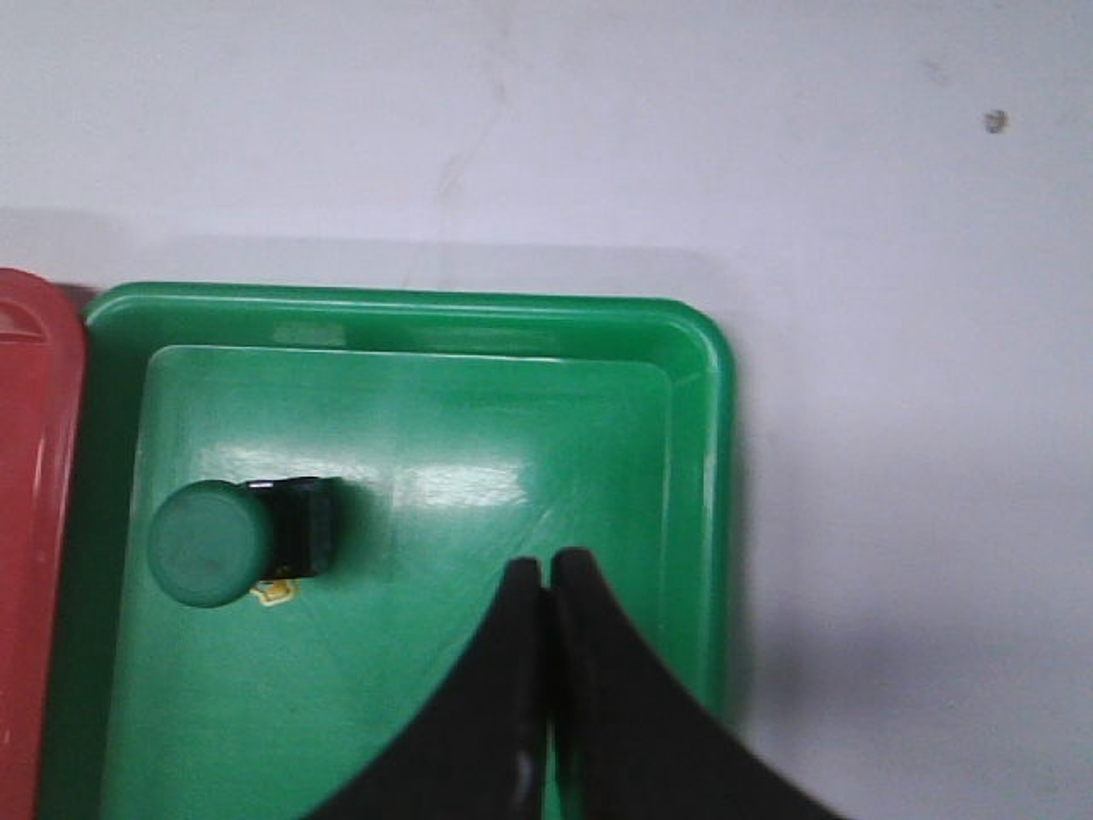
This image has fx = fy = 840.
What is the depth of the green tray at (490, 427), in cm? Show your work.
Physical size ≈ 24.1 cm
Opposite edges: (66, 550), (725, 572)
Size in pixels = √((725 − 66)² + (572 − 550)²) = 659 px
Depth = focal length × physical size / size in pixels = 840 × 24.1 / 659 = 30.7 cm
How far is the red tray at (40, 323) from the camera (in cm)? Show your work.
Physical size ≈ 15.7 cm
Opposite edges: (42, 281), (42, 720)
Size in pixels = 720 − 281 = 439 px
Depth = focal length × physical size / size in pixels = 840 × 15.7 / 439 = 30.0 cm
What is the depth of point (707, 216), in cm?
33.7
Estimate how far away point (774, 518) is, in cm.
32.4
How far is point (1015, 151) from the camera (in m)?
0.335
